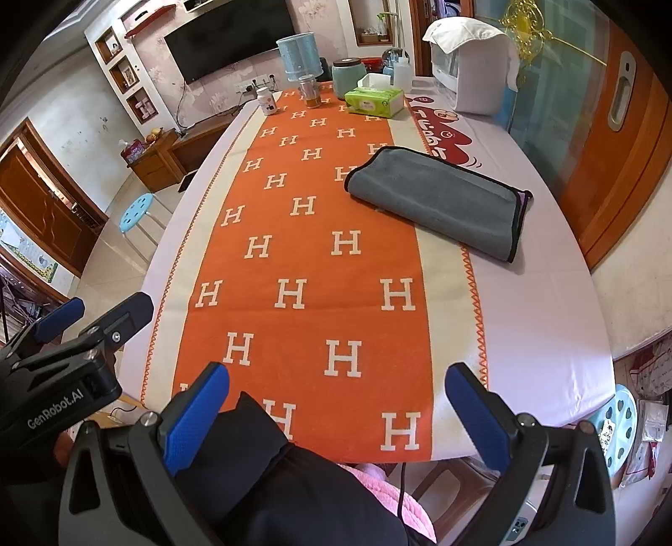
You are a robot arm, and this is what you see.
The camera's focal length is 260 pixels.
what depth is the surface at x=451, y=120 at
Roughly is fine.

Roughly 0.52 m from the viewpoint.

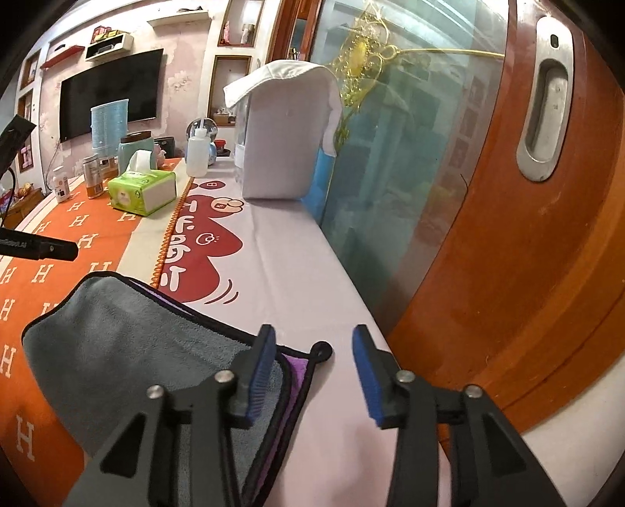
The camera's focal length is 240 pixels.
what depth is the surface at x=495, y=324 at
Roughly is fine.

Roughly 0.14 m from the viewpoint.

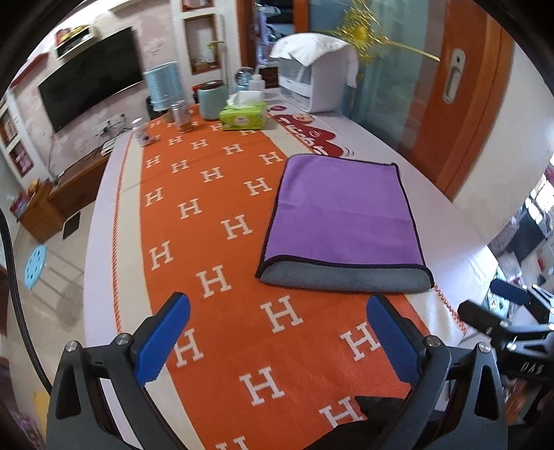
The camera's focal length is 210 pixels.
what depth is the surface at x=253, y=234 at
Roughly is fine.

Roughly 0.36 m from the viewpoint.

